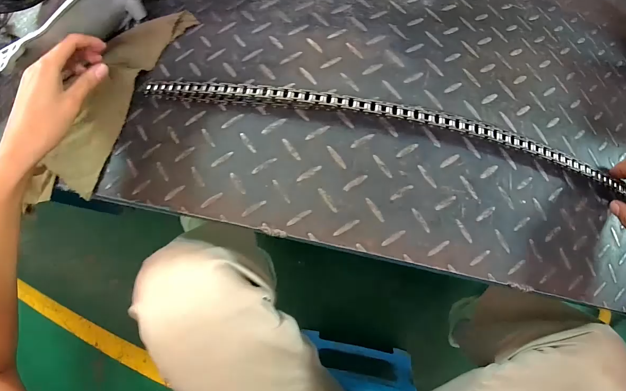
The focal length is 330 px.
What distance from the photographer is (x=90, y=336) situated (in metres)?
0.980

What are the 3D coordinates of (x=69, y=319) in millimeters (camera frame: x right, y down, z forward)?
(-1001, 491, 1002)

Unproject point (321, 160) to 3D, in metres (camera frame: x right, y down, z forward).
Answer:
(0.007, -0.030, 0.280)

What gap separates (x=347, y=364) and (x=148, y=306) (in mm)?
628

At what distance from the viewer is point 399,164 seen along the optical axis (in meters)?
0.272

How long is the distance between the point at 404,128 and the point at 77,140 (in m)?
0.360

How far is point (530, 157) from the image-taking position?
0.264m

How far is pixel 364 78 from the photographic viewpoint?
0.963 ft

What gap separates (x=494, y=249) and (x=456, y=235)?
1.51 inches

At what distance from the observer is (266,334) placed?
0.284 m

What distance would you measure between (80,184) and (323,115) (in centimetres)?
27.3

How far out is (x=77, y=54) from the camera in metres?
0.269

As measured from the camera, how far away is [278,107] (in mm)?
290

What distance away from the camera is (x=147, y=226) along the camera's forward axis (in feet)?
3.064

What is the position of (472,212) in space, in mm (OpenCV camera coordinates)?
(138, 10, 258)

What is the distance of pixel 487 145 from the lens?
26.9 cm
